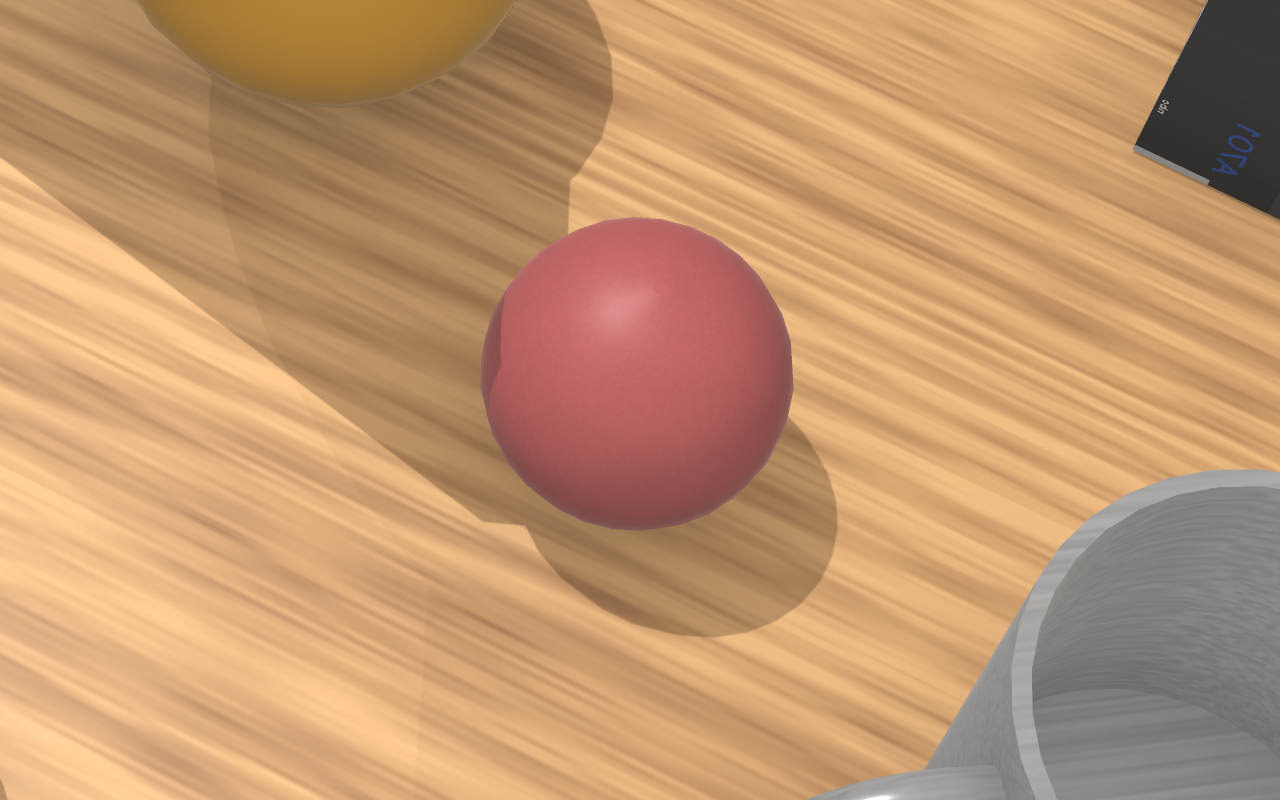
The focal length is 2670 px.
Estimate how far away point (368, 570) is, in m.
0.461
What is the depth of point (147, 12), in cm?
48.1
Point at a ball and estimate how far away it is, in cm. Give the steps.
Position in the image: (637, 374)
Edge pixels: (526, 484), (747, 264)
Apparent size = sqrt((747 - 526)^2 + (484 - 264)^2) = 312 px
True size ≈ 5.2 cm
Depth = focal length * true size / apparent size = 2670 * 5.2 / 312 = 44.5 cm
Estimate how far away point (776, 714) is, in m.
0.458
